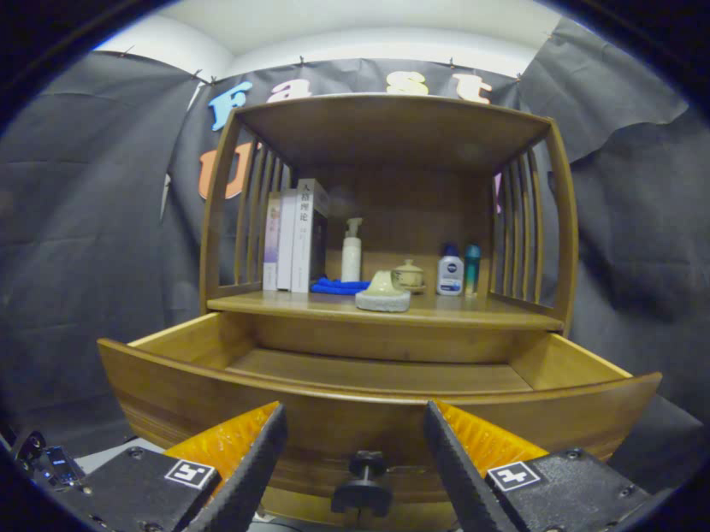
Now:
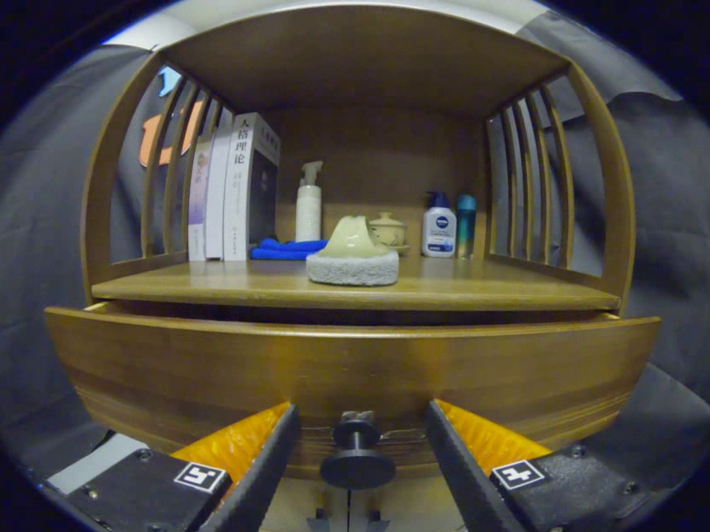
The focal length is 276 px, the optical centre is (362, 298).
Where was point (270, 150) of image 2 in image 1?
[323, 207]
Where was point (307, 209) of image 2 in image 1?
[350, 257]
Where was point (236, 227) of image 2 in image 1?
[301, 268]
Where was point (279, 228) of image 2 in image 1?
[328, 269]
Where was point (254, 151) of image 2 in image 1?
[314, 211]
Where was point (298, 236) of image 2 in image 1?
[344, 276]
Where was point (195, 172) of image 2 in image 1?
[269, 222]
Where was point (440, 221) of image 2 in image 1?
[451, 267]
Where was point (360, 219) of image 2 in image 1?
[387, 273]
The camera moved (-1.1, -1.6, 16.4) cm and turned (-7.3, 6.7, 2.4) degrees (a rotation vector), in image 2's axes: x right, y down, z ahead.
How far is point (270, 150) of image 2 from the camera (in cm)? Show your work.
Same point in image 1: (323, 207)
Lens distortion: too large to triangulate
Depth ≈ 39.9 cm
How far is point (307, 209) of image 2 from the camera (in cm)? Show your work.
Same point in image 1: (350, 257)
Lens distortion: too large to triangulate
Depth ≈ 44.9 cm
